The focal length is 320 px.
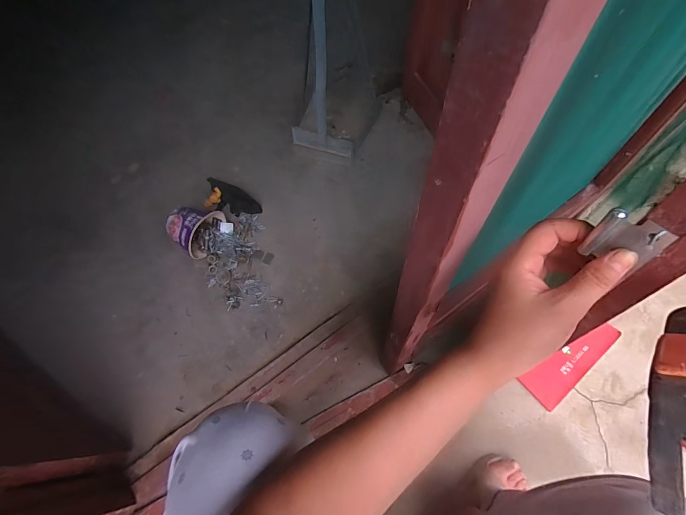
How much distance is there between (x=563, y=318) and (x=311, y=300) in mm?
694

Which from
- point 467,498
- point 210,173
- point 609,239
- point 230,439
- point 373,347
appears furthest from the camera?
point 210,173

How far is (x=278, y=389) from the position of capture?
0.75 meters

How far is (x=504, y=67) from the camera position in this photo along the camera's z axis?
0.15 meters

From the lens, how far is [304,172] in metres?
1.10

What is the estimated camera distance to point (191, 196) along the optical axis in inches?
43.46

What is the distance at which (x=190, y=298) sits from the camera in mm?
904

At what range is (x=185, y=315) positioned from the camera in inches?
34.94

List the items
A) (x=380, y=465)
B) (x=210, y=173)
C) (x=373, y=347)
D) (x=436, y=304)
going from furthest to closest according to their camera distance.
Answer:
(x=210, y=173) > (x=373, y=347) > (x=436, y=304) > (x=380, y=465)

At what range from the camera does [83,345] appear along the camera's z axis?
0.99 m

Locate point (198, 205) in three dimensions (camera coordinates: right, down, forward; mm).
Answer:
(-506, -181, 1126)

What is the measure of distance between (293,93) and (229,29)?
60.1 cm

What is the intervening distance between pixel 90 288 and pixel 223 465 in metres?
1.03

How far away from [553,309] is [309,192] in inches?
35.97

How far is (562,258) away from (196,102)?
4.590 ft

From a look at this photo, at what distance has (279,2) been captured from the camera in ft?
4.82

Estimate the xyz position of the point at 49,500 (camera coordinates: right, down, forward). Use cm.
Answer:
(-48.0, 39.6, 52.6)

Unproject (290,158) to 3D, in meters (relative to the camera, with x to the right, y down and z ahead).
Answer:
(-0.182, -0.346, 1.126)

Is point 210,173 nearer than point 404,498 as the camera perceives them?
No

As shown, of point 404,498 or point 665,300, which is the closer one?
point 404,498

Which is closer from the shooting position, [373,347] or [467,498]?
[467,498]

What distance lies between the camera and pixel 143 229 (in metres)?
1.07

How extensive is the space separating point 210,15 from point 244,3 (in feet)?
0.54
